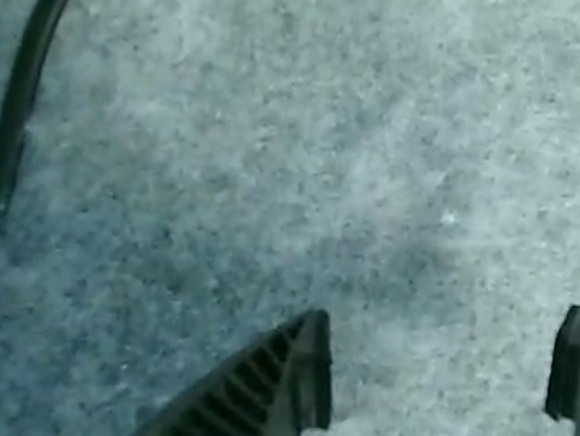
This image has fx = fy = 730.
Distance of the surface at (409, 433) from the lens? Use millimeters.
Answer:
I'd say 150 mm.
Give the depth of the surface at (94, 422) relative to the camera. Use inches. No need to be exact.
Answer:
6 in or so.
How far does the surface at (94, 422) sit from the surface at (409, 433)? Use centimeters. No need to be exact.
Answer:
About 6 cm, straight-line.
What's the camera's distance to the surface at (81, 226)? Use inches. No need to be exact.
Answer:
It's about 6 in away.
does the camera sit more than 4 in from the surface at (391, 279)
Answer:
Yes.
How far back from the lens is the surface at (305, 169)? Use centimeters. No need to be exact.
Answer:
Depth: 16 cm.
